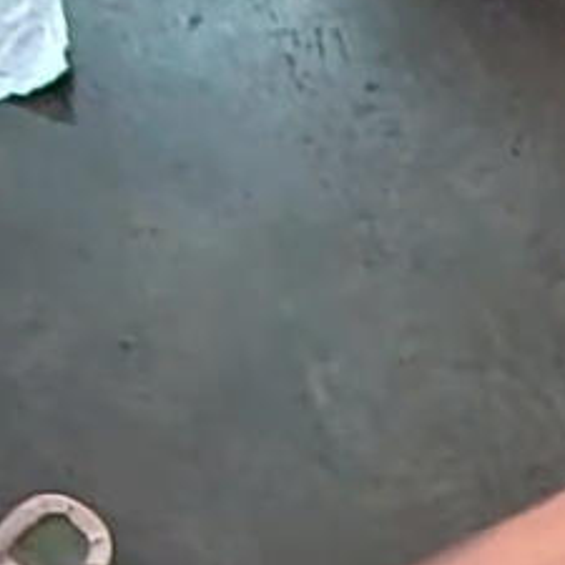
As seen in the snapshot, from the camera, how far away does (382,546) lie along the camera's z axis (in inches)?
23.13

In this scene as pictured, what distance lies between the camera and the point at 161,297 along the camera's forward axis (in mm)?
652

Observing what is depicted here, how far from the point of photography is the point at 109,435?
2.011 feet

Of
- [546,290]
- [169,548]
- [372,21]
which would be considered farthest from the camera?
[372,21]

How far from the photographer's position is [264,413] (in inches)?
24.41

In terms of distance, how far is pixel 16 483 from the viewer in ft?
1.959

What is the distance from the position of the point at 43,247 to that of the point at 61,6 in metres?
0.134

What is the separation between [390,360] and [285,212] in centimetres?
9.1

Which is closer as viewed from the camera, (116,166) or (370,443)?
(370,443)

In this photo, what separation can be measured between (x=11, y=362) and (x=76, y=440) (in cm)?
5.0

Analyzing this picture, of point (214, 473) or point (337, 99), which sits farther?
point (337, 99)

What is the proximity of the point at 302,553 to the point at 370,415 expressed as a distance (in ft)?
0.233

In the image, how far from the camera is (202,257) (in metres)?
0.661

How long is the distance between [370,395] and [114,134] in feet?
0.595

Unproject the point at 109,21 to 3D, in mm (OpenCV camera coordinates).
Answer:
(-86, -129, 727)

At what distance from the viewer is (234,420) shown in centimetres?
61.8

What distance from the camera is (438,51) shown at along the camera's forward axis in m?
0.716

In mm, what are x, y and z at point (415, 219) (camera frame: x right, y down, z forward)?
(63, -29, 674)

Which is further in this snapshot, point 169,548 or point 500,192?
point 500,192

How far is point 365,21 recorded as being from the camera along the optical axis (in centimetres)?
72.5

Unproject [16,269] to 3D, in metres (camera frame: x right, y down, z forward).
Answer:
(-0.121, -0.005, 0.661)

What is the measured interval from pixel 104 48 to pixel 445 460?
10.50 inches

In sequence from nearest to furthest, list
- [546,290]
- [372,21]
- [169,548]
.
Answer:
1. [169,548]
2. [546,290]
3. [372,21]
